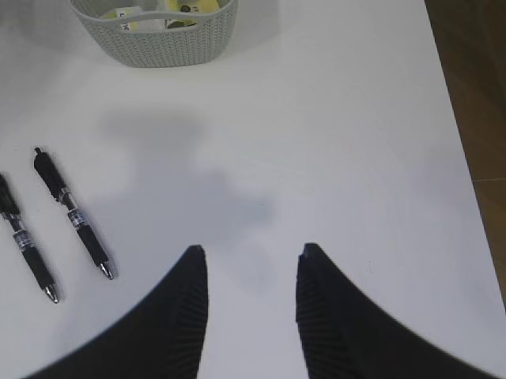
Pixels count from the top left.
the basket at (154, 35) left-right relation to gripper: Left
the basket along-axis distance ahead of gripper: 26.6 cm
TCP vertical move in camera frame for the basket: Up
